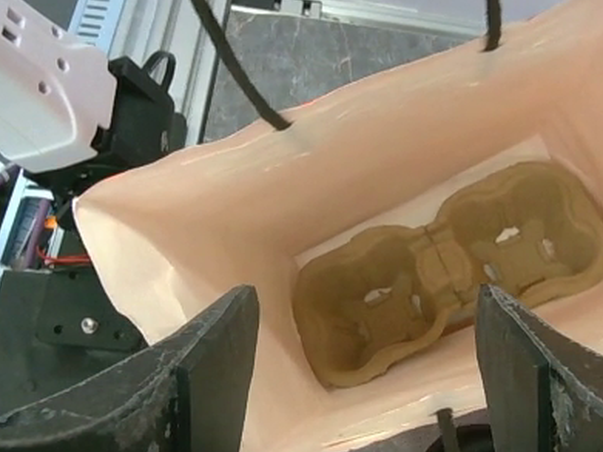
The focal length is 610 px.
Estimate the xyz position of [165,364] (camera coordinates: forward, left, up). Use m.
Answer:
(0.102, 0.022, -0.023)

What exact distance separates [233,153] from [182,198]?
30mm

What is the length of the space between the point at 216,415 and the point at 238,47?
1.620ft

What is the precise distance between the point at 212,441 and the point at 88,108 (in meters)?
0.258

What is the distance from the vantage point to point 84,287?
1.474ft

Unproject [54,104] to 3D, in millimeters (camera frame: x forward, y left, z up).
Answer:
(312, 120, 60)

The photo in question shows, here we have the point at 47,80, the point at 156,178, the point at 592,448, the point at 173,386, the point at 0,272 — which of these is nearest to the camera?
the point at 592,448

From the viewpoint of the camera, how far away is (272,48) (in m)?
0.566

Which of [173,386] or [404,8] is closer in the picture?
[173,386]

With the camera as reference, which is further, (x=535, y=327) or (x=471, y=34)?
(x=471, y=34)

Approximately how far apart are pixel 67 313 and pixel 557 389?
0.409 metres

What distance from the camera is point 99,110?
1.102 ft

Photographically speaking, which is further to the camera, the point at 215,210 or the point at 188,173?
the point at 215,210

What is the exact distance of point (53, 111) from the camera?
0.311 meters

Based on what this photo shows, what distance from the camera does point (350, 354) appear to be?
0.401 meters

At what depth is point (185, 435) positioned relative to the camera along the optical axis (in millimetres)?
96

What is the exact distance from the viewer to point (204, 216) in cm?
27.5

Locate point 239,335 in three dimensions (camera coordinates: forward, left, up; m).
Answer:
(0.134, 0.013, -0.024)

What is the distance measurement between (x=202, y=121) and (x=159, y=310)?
323 mm

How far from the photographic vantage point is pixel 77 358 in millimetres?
437

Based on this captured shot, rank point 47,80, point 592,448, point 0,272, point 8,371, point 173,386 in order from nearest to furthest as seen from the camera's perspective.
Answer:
point 592,448 → point 173,386 → point 47,80 → point 8,371 → point 0,272

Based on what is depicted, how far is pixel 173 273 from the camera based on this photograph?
23.3cm

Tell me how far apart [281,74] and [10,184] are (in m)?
0.240
